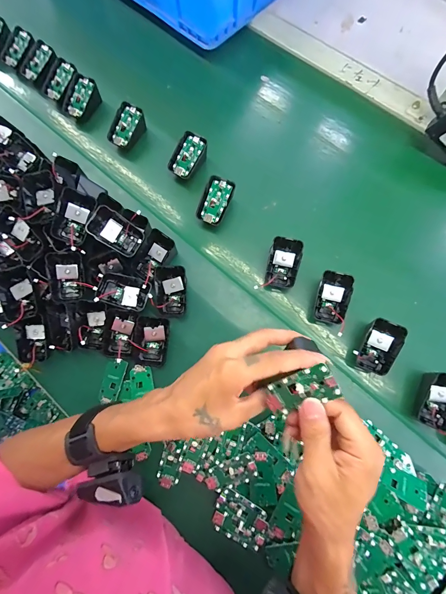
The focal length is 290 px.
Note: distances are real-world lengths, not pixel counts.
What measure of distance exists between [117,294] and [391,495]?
0.418m

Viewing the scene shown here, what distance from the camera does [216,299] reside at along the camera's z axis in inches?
16.13

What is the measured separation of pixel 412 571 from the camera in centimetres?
31.8

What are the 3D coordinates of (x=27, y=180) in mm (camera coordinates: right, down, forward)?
(-265, -158, 392)

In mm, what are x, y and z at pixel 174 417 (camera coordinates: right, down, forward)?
(-42, 105, 252)

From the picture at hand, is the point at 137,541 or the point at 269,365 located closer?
the point at 269,365

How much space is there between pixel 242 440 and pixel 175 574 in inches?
5.61

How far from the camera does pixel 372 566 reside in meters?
0.326

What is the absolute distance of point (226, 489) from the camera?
0.357 m

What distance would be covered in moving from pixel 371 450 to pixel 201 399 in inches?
5.41

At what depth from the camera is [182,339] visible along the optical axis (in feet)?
1.331

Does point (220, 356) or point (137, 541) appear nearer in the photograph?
point (220, 356)

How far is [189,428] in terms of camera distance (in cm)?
24.9

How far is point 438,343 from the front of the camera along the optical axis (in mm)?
588

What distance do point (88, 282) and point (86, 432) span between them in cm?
20.4

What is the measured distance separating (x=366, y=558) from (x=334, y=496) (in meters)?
0.185

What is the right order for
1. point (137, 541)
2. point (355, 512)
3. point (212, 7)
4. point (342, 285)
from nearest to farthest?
point (355, 512), point (137, 541), point (342, 285), point (212, 7)

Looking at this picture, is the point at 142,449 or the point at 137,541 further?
the point at 142,449

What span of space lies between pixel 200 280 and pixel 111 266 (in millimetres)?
126

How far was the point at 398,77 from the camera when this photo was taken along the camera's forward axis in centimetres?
50.5

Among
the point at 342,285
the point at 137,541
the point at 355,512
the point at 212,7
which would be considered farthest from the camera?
the point at 212,7

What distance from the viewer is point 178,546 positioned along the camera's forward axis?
1.066ft

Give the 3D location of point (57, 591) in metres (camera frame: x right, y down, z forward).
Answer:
(-0.114, 0.203, 0.200)
